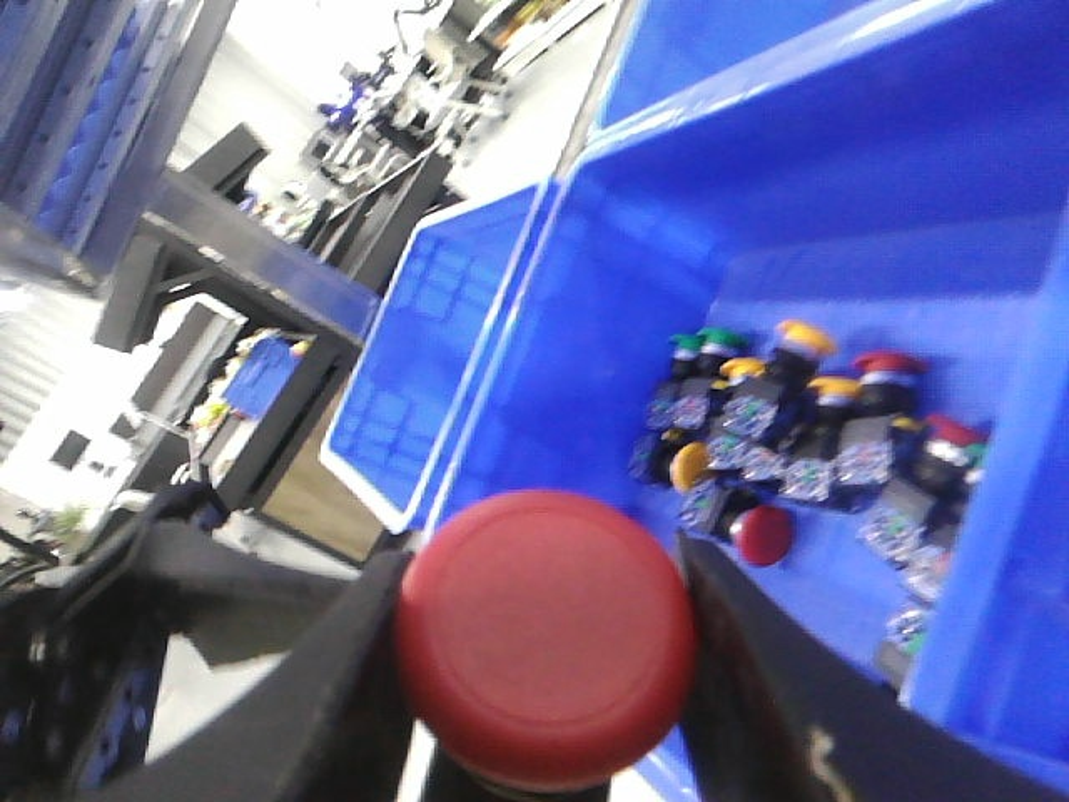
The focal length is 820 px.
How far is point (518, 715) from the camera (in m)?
0.086
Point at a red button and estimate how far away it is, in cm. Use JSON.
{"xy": [547, 622], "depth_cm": 9.2}
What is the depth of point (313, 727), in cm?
7.3
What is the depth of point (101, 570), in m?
0.230
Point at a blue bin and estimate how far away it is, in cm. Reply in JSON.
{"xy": [413, 383], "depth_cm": 105.8}
